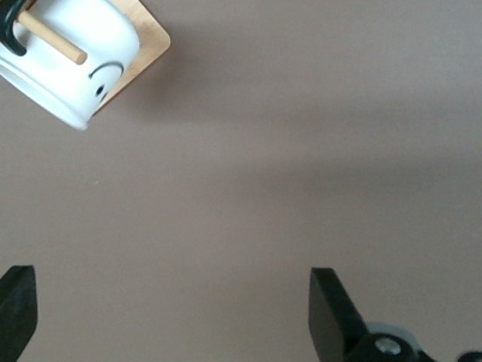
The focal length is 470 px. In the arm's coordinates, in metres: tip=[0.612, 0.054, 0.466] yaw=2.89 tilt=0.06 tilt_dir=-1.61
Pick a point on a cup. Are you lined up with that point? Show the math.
Cup: pixel (67, 88)
Spot straight below the gripper: (200, 150)
Offset right in the image ≈ -0.089 m
Offset up in the image ≈ 0.079 m
Image right, in the arm's axes = (cos(yaw), sin(yaw)) = (cos(2.89), sin(2.89)) = (-0.969, 0.249)
Image up, in the arm's axes = (-sin(yaw), cos(yaw)) = (-0.249, -0.969)
Move = offset right × image right + offset up × image up = -0.089 × (-0.969, 0.249) + 0.079 × (-0.249, -0.969) = (0.067, -0.099) m
Target = tip + move = (0.612, 0.054) + (0.067, -0.099) = (0.679, -0.045) m
Length of the move = √(0.067² + (-0.099)²) = 0.120 m
Lined up (within 0.02 m)? 0.120 ≥ 0.02, so no
